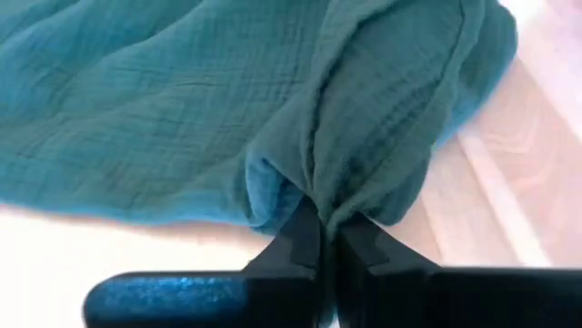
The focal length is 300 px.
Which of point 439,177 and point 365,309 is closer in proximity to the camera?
point 365,309

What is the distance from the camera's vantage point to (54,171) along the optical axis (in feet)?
0.543

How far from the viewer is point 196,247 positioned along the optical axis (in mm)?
149

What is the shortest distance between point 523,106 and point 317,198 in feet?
0.520

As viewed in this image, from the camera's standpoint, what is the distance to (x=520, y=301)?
3.5cm

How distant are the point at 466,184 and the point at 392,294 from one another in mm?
131

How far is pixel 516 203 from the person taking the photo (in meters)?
0.148

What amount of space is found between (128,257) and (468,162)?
186mm

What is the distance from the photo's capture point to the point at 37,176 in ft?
0.542

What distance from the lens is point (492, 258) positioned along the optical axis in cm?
13.6

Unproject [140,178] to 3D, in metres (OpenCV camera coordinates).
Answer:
(-0.082, 0.008, 0.160)

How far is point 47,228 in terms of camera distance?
15.9cm

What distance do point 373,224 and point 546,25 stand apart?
0.235 m

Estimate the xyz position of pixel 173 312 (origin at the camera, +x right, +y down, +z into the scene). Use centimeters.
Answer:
(-1.4, 1.8, 3.5)

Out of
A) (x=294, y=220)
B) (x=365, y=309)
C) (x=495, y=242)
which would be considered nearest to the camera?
(x=365, y=309)

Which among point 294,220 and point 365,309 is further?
point 294,220

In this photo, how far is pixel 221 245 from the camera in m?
0.148

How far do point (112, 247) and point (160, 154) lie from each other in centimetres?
5.4

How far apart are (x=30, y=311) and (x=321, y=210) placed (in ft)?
0.503

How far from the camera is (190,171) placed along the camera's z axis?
0.159 meters

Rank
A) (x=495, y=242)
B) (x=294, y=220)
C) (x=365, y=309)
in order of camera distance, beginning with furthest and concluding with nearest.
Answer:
(x=495, y=242)
(x=294, y=220)
(x=365, y=309)

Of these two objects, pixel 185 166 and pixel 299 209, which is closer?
pixel 299 209

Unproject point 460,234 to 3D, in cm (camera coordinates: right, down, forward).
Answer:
(8.2, 3.4, 14.2)
